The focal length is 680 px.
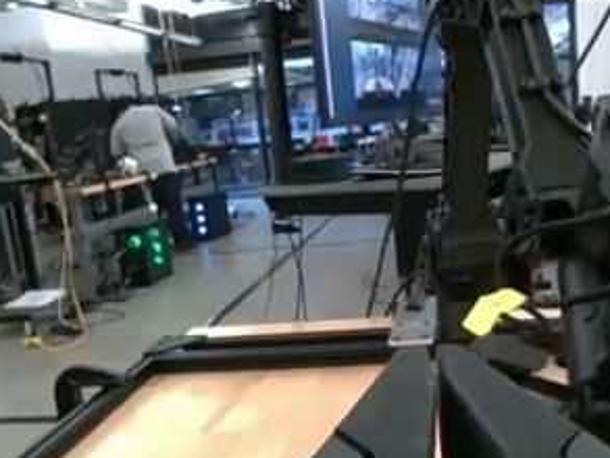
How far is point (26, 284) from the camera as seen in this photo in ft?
14.689

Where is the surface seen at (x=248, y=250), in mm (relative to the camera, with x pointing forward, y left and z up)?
(5141, 409, -170)

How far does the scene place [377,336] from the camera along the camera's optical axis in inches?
31.05

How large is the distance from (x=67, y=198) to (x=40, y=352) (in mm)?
1159

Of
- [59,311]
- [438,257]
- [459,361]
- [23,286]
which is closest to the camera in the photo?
[459,361]

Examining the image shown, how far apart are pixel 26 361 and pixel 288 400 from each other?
331.9 centimetres

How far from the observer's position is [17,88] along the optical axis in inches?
208.62

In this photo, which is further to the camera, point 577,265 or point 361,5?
point 361,5

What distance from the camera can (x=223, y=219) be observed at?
5482mm

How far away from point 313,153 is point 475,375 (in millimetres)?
1413

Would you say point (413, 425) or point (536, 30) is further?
point (536, 30)

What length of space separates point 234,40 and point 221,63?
21.3cm

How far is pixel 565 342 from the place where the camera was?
1.159 feet

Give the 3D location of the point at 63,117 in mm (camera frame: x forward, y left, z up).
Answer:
(4661, 1592, 736)

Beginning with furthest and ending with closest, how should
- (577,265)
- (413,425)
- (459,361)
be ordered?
(577,265) → (459,361) → (413,425)

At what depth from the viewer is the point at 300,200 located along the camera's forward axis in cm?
138.3

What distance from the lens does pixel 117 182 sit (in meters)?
4.791

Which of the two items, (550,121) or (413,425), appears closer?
(413,425)

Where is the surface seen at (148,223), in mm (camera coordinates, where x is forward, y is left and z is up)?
(4882, 1088, 31)

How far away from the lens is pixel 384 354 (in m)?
0.741

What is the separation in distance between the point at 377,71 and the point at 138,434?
3.347ft

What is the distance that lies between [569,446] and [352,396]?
616 mm

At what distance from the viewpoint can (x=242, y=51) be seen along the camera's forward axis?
5.574 meters
